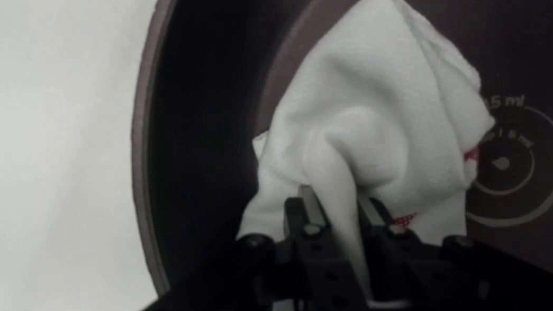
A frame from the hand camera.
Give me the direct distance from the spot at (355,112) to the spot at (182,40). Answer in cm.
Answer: Approximately 7.4 cm.
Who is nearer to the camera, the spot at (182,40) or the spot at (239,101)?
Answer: The spot at (182,40) is closest.
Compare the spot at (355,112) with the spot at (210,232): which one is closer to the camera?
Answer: That's the spot at (355,112).
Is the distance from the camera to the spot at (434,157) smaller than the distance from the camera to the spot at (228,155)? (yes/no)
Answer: Yes
